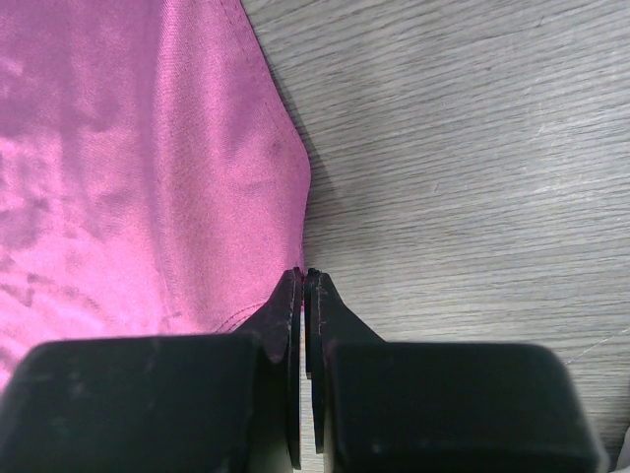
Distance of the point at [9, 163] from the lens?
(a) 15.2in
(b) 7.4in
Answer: b
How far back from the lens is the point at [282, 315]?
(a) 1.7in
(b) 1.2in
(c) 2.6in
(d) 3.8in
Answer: d
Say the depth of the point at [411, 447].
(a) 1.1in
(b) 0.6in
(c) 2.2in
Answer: a
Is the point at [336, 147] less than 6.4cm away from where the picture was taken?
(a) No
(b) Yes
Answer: a
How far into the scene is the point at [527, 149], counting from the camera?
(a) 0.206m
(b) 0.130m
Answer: b
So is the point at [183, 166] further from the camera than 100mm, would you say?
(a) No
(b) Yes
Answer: b
